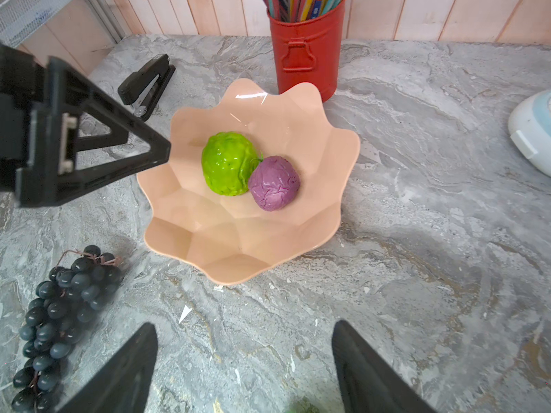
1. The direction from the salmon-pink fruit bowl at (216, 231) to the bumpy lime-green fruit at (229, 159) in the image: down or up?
up
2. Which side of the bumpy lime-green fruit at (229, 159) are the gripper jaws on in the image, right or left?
right
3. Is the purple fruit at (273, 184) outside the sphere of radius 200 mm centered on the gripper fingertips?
nope
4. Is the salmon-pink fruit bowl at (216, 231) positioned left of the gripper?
yep
